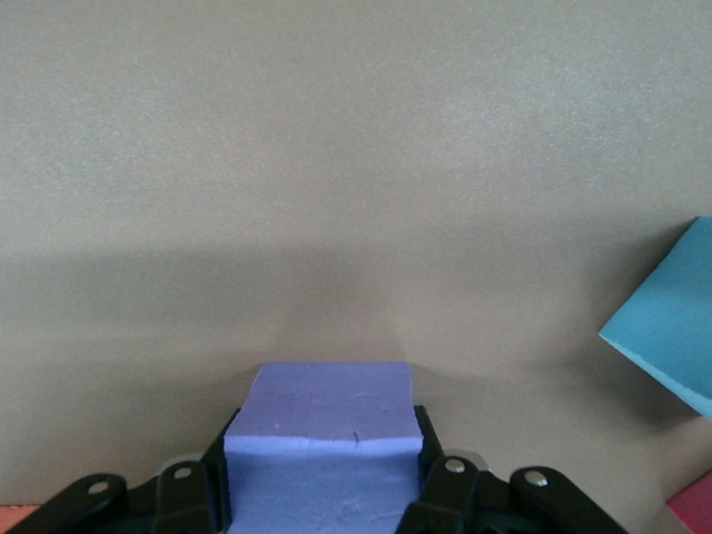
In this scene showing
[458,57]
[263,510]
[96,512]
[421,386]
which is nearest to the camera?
[96,512]

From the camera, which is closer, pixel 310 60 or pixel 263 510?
pixel 263 510

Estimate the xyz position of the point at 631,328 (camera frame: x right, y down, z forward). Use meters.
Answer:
(0.100, 0.022, 0.157)

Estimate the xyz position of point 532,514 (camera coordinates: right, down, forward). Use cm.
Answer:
(4.0, 5.6, 9.8)

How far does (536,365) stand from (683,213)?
0.08 m

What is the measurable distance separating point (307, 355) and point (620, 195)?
0.14 meters

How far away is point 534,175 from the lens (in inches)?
6.37

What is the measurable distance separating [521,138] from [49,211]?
18.4 centimetres

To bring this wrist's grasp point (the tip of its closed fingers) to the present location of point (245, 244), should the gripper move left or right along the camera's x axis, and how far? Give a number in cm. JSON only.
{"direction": "left", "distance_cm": 3.3}

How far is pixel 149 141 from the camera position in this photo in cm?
16.2

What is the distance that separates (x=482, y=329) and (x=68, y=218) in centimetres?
16.9

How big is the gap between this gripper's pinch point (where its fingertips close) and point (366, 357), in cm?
3.0

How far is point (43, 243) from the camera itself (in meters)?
0.17

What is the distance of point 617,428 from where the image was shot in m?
0.18

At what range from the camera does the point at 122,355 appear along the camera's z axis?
177 millimetres

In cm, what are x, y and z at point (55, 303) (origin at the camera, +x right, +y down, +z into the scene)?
(-12.4, 1.4, 17.3)

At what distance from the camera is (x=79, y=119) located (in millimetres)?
161

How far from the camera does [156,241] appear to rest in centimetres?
16.9

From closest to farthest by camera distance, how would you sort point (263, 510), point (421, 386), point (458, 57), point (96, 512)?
point (96, 512) < point (263, 510) < point (458, 57) < point (421, 386)

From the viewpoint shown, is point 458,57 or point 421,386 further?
point 421,386

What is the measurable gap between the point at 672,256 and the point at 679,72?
0.219ft

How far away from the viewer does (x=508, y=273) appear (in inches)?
6.61

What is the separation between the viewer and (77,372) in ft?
0.58

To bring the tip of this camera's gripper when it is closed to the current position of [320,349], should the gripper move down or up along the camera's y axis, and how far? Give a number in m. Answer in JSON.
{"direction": "up", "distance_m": 0.027}

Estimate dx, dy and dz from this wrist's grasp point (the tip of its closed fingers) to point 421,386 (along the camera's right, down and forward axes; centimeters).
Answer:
(3.6, -1.1, 1.2)

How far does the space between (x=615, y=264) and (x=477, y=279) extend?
0.177ft

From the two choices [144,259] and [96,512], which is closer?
[96,512]
